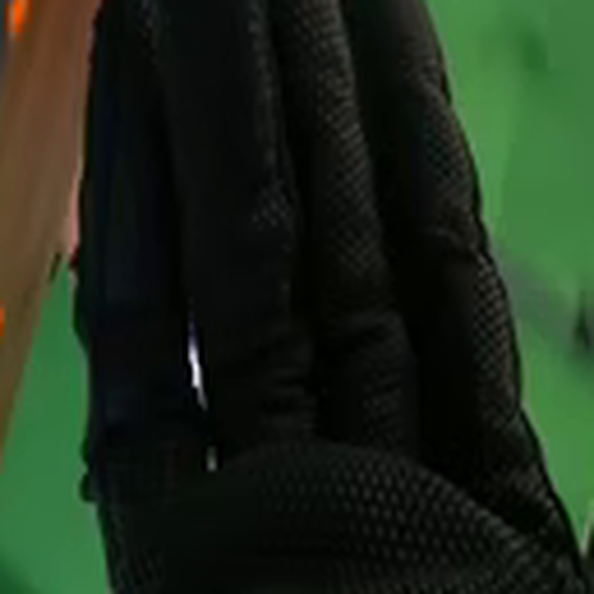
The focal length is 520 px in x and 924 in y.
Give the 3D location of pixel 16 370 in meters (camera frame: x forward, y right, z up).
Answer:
(0.444, -0.228, -0.033)

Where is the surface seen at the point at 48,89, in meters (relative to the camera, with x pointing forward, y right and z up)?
(0.373, -0.175, 0.083)

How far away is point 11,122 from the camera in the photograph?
13.46 inches

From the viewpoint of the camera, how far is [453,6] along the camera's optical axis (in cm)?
104.1

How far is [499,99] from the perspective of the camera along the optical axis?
108.1 cm

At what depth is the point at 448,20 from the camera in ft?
3.426

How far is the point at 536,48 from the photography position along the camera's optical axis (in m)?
1.068

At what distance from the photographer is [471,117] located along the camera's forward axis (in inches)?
42.68

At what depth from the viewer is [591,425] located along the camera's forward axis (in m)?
1.216

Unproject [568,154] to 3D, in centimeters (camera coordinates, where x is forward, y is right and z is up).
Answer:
(111.0, 60.8, 17.8)

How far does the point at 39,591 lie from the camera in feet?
4.067

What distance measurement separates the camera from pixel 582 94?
1.089 meters
